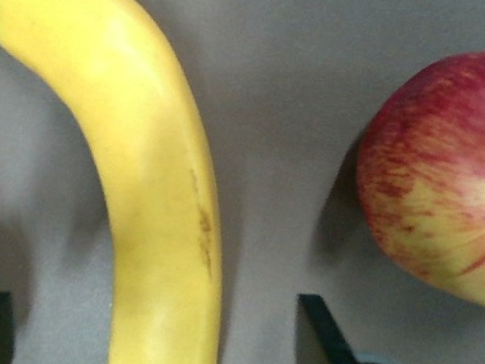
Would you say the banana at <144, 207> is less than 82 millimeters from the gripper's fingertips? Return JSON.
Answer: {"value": true}
